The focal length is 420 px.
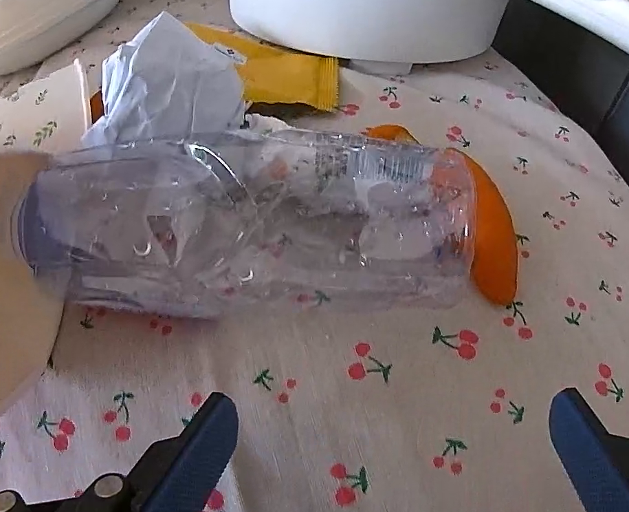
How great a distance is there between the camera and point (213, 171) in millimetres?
129

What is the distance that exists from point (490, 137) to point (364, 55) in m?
0.095

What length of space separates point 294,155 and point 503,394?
109mm

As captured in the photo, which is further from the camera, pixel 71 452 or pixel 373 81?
pixel 373 81

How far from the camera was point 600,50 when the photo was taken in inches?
12.07

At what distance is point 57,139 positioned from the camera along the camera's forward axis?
165mm

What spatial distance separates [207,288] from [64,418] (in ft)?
0.246

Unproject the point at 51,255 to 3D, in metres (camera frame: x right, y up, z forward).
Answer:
(-0.095, 0.002, 0.130)

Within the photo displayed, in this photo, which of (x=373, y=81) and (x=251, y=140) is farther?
(x=373, y=81)

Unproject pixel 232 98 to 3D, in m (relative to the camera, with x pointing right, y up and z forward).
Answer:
(-0.035, 0.064, 0.163)

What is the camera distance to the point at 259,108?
0.755ft

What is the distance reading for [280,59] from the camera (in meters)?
0.242

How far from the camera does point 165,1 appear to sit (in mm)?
341

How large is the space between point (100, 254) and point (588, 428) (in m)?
0.147

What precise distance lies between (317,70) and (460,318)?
0.565ft

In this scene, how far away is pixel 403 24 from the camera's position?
22.6cm

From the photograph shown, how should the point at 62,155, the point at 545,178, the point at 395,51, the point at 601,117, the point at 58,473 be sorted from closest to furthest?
the point at 58,473 < the point at 62,155 < the point at 545,178 < the point at 395,51 < the point at 601,117

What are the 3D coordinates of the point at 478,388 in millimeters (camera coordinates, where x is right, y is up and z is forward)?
(56, -46, 135)

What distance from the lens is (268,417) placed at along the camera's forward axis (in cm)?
13.0

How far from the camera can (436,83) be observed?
0.253 m

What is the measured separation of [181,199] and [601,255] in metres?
0.186

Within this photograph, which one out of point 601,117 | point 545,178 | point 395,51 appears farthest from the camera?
point 601,117

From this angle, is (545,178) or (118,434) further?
(545,178)
